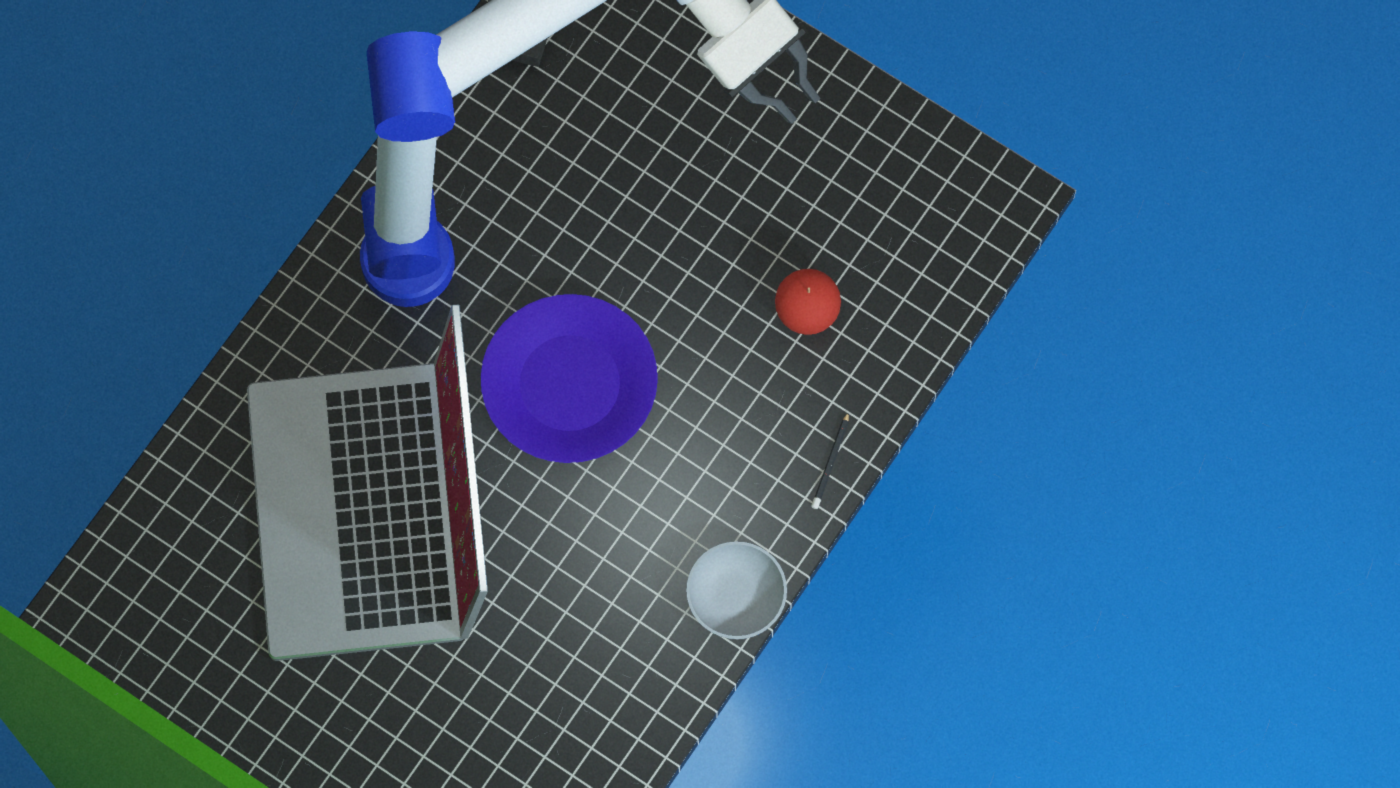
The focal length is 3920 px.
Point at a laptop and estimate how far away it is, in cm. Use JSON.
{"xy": [368, 507], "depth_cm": 414.3}
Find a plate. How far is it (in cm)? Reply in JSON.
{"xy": [569, 378], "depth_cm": 419.4}
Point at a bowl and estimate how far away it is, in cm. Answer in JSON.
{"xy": [736, 590], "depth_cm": 412.3}
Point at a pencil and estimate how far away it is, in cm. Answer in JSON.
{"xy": [830, 462], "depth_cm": 416.2}
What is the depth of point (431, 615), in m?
4.107
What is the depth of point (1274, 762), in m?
4.753
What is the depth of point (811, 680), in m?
4.784
